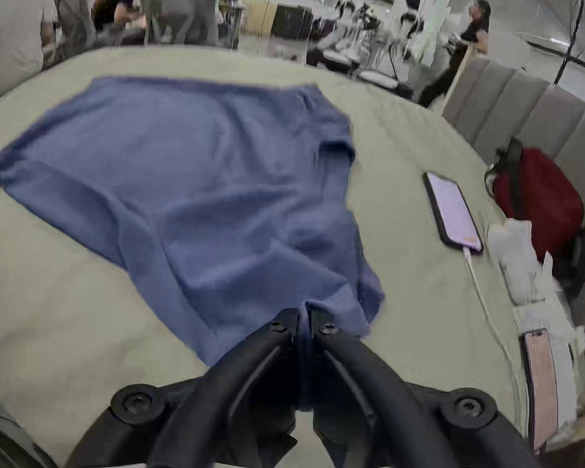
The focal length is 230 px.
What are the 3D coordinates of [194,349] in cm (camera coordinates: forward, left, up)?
(12.1, 6.0, -7.1)

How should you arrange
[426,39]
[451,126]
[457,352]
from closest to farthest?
[457,352] → [451,126] → [426,39]

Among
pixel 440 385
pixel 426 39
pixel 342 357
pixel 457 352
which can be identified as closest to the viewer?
pixel 342 357

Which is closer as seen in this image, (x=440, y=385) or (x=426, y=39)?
(x=440, y=385)

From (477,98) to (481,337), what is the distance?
836 mm

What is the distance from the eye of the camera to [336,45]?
8.612ft

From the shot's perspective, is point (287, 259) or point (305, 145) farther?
point (305, 145)

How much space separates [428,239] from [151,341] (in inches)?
11.18

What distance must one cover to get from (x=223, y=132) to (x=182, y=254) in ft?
0.601

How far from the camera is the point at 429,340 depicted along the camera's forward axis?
6.23 inches

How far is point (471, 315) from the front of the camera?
0.180 metres

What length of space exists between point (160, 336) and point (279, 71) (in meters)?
0.729

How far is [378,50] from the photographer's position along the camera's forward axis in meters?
2.477

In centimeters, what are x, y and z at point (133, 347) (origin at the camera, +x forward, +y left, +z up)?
(11.3, 10.2, -7.4)

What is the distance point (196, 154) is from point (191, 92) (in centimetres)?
20.8

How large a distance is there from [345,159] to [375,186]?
0.055 m

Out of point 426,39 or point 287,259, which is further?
point 426,39

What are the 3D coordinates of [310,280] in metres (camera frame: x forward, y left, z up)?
(0.149, -0.012, -0.031)

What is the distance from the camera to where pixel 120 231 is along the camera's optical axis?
14.0 cm

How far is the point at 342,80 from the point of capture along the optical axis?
2.256 feet

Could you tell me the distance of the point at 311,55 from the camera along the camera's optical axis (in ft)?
8.668

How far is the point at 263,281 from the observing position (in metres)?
0.144

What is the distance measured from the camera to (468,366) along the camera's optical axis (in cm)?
14.4
